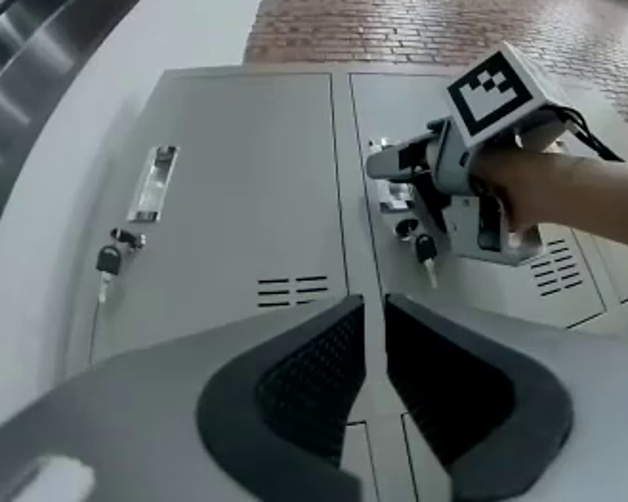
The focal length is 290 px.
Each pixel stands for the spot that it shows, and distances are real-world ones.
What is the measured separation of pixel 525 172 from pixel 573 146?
1.061 ft

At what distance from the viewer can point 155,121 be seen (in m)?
0.379

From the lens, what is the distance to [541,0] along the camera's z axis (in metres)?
1.334

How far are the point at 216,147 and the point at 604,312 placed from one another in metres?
0.521

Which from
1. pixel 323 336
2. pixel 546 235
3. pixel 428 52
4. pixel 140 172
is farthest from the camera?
pixel 428 52

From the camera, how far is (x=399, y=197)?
1.041 feet

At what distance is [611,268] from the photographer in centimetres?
26.0

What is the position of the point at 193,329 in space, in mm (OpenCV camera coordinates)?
(-113, 76, 282)

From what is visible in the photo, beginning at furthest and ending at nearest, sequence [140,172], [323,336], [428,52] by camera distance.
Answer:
[428,52]
[140,172]
[323,336]

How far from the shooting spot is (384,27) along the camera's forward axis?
1.121m

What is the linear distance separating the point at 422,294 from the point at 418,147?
0.477ft

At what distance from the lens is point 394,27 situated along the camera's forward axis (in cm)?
112.0

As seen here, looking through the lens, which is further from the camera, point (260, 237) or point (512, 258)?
point (260, 237)

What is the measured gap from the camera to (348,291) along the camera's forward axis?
287 mm

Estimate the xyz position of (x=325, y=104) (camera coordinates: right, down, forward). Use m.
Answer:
(0.010, -0.208, 0.378)

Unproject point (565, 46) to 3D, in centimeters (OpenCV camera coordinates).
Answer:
(160.6, -123.4, 107.3)

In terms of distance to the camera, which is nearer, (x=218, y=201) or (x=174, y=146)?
(x=218, y=201)

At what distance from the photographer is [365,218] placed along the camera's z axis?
31.2cm

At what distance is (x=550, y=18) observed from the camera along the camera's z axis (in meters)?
1.219

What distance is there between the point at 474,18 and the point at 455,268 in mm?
1841

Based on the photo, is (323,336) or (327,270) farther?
(327,270)

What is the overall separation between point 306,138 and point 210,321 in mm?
238

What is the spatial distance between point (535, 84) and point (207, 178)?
0.344m
